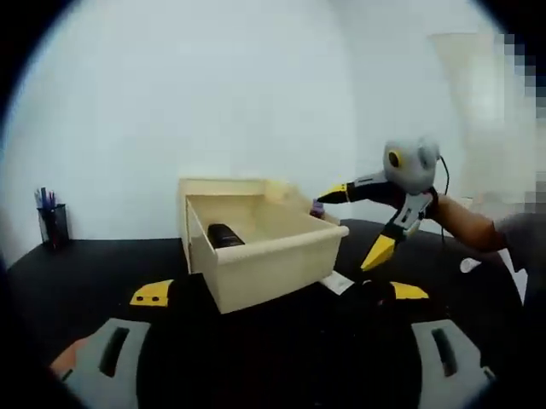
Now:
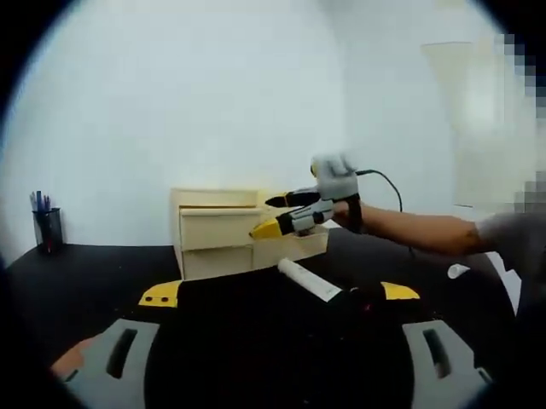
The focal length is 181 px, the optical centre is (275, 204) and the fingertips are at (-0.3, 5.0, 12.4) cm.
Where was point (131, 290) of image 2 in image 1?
[127, 288]
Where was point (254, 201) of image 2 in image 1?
[263, 190]
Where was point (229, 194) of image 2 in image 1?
[238, 183]
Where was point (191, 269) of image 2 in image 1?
[198, 262]
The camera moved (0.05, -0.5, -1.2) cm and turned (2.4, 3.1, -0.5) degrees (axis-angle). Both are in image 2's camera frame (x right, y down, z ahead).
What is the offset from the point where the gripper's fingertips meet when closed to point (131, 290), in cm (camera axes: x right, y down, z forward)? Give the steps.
In image 1: (127, 288)
Lens distortion: too large to triangulate
Depth ≈ 17.7 cm
Right of the camera ≈ -20.9 cm
Down from the camera ≈ 12.4 cm
From the fingertips = (right, down, depth) − fingertips = (-20.9, 12.4, 17.7) − (-0.3, 5.0, 12.4) = (-20.6, 7.4, 5.3) cm
Between the fingers? no
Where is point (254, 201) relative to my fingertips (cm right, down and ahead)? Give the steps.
In image 1: (263, 190)
Lens distortion: small
With the camera's turn undone = (263, 190) rotated by (-2.4, -3.1, 0.5) degrees = (253, 197)
Shift in y = 197 − 201 = -4 px, too small to triangulate
Depth ≈ 30.8 cm
Right of the camera = (x − centre x) × depth ÷ focal length = (254 − 275) × 30.8 ÷ 181 = -3.6 cm
Down from the camera = (y − centre y) × depth ÷ focal length = (201 − 204) × 30.8 ÷ 181 = -0.5 cm
From the fingertips = (right, down, depth) − fingertips = (-3.6, -0.5, 30.8) − (-0.3, 5.0, 12.4) = (-3.3, -5.5, 18.4) cm
Between the fingers? no
